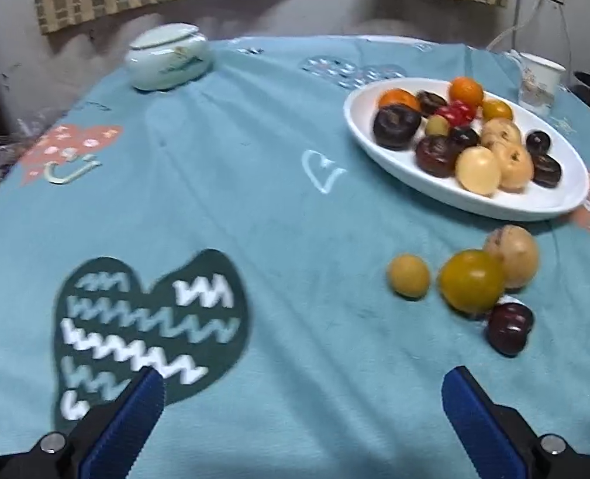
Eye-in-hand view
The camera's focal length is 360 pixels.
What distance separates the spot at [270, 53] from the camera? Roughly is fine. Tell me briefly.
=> It's roughly 22 in from the lens.
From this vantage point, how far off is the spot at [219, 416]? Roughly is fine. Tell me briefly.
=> 6 in.
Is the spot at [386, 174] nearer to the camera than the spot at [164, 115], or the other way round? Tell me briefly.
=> The spot at [386, 174] is closer to the camera.
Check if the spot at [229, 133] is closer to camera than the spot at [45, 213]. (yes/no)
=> No
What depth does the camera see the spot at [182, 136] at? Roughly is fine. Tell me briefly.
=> Close to 14 in.
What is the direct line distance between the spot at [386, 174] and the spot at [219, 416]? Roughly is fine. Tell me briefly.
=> Roughly 9 in.
